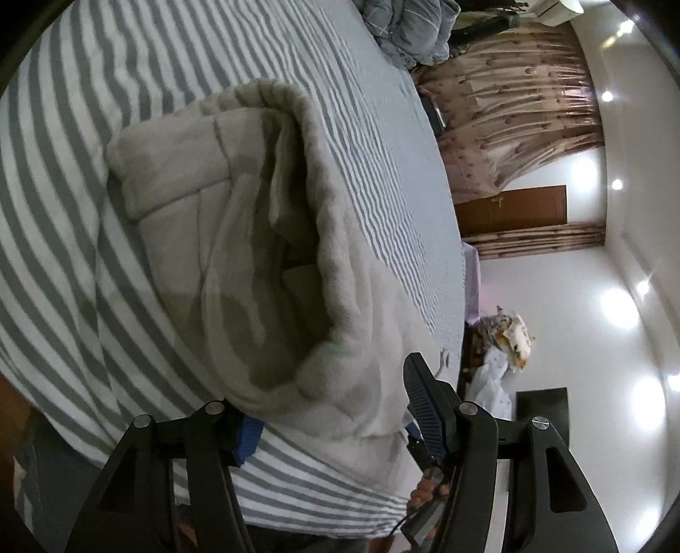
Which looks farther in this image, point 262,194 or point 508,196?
point 508,196

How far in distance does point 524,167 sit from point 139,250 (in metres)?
3.839

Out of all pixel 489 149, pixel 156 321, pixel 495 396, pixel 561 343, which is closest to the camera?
pixel 156 321

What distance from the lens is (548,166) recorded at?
2376mm

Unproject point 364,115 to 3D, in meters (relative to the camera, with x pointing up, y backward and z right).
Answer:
(0.277, -0.355, 0.038)

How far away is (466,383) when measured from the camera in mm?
1847

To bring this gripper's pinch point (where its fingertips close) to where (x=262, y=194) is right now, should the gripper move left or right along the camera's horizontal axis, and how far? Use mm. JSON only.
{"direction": "left", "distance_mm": 45}

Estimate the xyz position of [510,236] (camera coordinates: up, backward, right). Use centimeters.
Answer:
(73.1, -314.8, 244.7)

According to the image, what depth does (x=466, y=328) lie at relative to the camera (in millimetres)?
2240

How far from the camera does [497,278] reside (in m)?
3.187

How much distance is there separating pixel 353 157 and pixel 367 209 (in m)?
0.073

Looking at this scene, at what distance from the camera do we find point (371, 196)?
345 millimetres

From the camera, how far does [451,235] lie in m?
1.131

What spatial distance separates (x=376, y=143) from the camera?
38.5 cm

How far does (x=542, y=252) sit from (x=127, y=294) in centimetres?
433.6

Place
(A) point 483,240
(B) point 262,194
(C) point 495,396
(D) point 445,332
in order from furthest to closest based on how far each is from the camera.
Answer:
(A) point 483,240, (C) point 495,396, (D) point 445,332, (B) point 262,194

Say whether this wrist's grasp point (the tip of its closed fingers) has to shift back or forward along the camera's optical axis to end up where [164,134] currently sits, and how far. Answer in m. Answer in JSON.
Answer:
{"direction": "back", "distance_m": 0.036}

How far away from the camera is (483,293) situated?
3107mm

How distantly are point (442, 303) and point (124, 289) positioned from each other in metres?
0.781

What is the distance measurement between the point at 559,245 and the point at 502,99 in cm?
223.4

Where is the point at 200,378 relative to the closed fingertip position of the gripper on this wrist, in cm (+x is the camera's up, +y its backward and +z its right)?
(-2.0, -0.4, -8.4)

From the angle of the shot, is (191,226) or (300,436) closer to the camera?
(191,226)

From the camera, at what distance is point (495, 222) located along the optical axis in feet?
10.732

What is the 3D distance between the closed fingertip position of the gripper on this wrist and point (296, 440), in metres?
0.128

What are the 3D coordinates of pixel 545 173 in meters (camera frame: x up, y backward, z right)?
(1.528, -2.454, 2.764)

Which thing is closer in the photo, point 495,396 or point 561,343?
point 495,396

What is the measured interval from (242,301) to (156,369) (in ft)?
0.213
